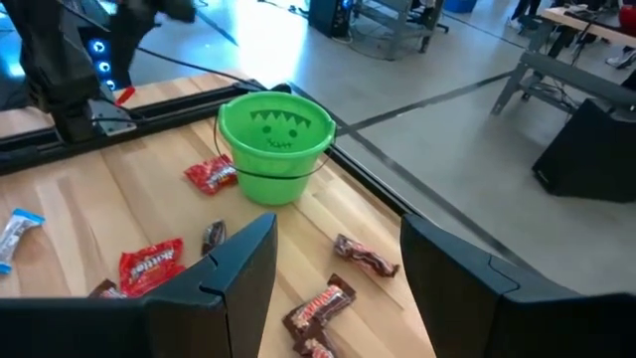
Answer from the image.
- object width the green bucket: 15.4 cm.
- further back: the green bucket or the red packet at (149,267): The green bucket.
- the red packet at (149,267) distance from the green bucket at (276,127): 28.9 cm.
